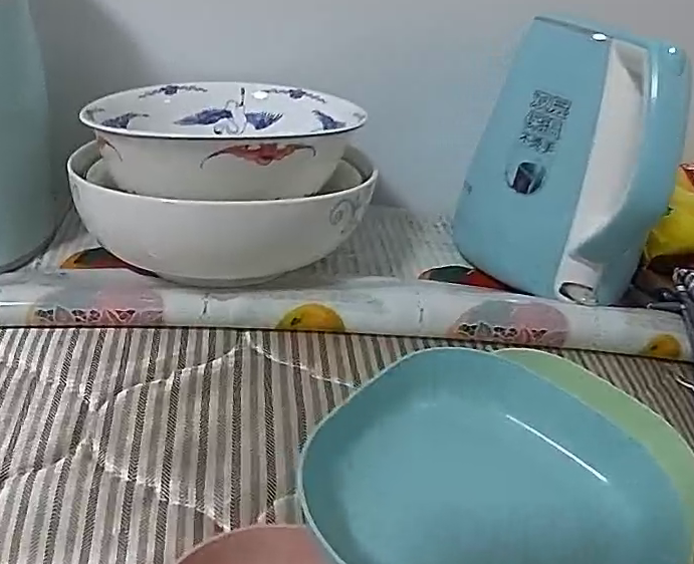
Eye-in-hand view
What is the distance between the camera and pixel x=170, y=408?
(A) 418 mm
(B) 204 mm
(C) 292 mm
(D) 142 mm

(C)

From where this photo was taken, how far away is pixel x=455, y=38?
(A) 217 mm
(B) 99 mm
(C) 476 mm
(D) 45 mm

(C)

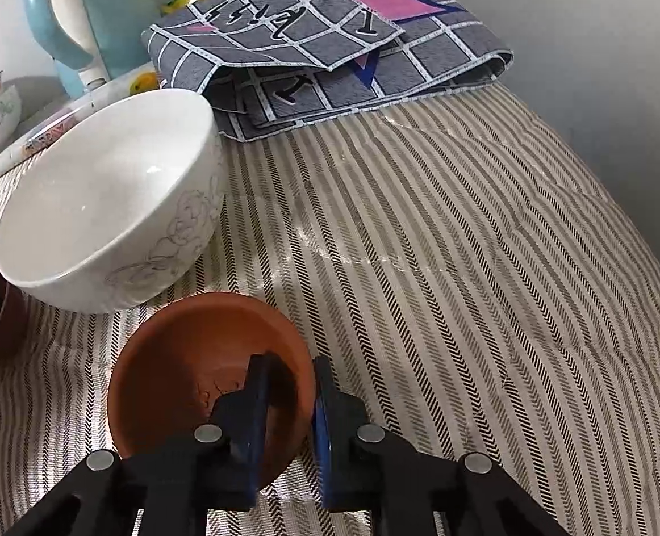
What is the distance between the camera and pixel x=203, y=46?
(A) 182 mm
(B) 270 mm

(A)

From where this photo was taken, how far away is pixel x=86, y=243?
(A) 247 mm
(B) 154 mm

(B)

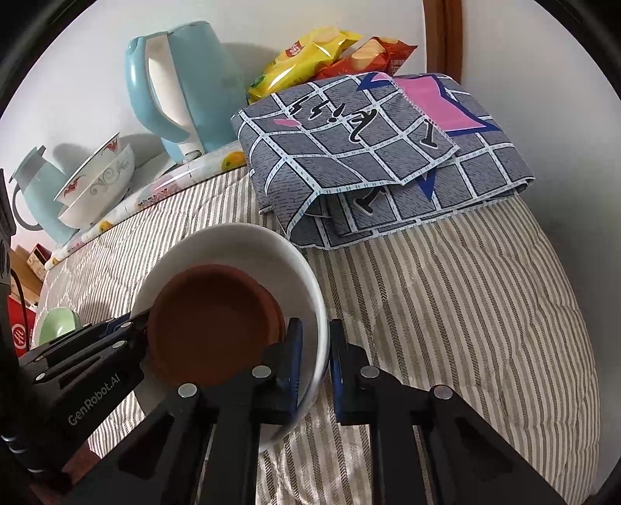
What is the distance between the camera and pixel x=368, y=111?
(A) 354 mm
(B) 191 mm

(B)

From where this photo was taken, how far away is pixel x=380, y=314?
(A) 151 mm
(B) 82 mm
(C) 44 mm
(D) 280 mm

(A)

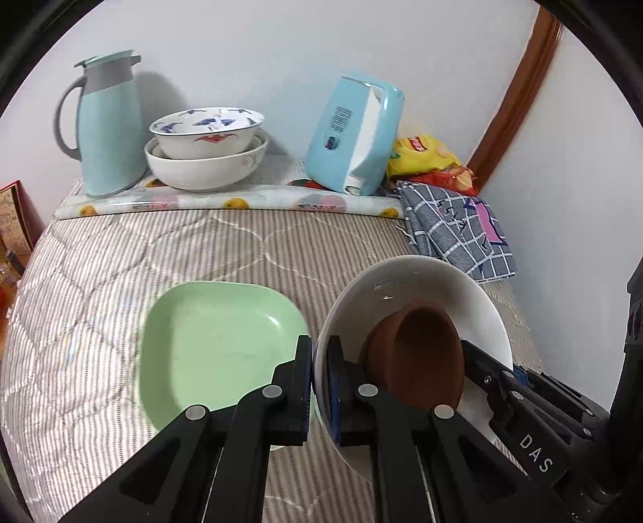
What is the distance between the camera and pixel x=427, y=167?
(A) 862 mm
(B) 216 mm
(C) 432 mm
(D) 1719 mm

(C)

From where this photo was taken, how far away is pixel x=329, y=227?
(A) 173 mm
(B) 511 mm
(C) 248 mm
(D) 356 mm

(D)

